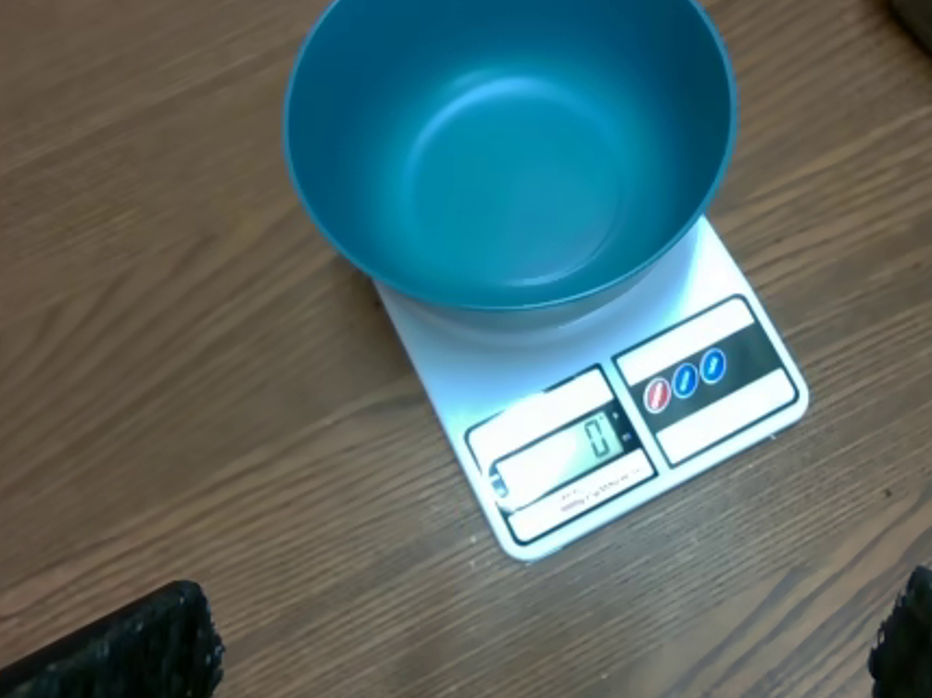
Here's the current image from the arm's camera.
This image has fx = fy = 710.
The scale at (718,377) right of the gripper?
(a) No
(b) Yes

b

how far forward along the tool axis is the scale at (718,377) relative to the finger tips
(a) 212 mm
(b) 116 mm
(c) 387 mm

a

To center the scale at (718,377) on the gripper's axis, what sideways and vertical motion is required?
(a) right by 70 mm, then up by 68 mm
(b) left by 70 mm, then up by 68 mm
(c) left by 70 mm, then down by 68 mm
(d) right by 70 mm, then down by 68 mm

d

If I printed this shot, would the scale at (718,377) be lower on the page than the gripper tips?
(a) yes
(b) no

b

